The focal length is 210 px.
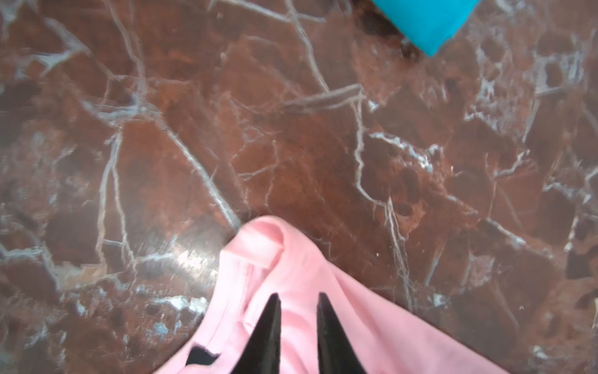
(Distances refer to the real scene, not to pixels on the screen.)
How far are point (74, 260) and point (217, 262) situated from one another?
0.098 meters

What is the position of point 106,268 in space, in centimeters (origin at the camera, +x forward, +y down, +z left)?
(14.9, 5.5, 13.7)

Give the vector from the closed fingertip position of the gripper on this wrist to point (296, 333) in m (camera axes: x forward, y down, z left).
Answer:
(0.060, 0.050, 0.000)

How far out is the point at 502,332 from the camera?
0.181m

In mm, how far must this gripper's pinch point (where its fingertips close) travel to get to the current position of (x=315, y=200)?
76

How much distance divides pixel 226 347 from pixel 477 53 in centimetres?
27.7

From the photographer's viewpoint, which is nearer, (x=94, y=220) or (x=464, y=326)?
(x=94, y=220)

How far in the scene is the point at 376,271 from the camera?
166mm

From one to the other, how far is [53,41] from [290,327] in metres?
0.236

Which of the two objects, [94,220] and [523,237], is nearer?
[94,220]

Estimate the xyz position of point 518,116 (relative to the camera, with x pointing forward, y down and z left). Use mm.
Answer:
(162, -51, -171)

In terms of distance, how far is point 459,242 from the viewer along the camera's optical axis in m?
0.169

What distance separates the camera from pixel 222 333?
0.156 metres

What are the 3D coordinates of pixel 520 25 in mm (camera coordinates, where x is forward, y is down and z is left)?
(155, -112, -165)

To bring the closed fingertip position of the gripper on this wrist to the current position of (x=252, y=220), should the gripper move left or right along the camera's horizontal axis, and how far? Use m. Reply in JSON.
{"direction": "left", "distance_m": 0.033}

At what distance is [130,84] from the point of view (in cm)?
13.8

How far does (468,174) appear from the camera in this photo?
164 millimetres

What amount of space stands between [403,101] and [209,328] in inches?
8.39

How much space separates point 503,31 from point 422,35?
0.254 feet

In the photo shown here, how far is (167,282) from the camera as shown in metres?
0.153

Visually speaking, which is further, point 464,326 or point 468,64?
point 464,326

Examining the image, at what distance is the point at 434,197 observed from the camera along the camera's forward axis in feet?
0.536

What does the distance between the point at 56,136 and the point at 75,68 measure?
0.143ft

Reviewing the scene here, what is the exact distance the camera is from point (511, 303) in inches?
7.04

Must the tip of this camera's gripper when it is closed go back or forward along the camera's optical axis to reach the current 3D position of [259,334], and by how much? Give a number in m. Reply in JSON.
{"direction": "back", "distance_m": 0.025}
